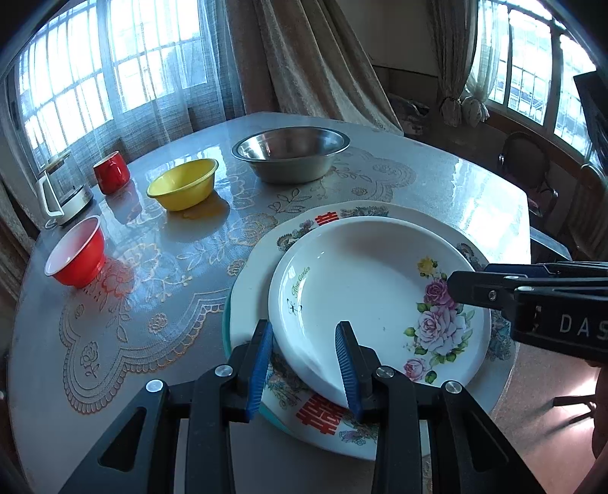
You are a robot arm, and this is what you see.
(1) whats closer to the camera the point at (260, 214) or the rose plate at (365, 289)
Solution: The rose plate at (365, 289)
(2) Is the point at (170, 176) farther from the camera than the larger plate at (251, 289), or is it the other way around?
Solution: The point at (170, 176)
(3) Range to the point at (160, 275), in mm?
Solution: 214 mm
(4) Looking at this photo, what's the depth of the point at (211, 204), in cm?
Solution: 29.9 cm
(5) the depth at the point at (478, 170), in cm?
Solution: 36.8 cm
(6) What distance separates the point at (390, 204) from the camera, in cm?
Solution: 20.0 cm
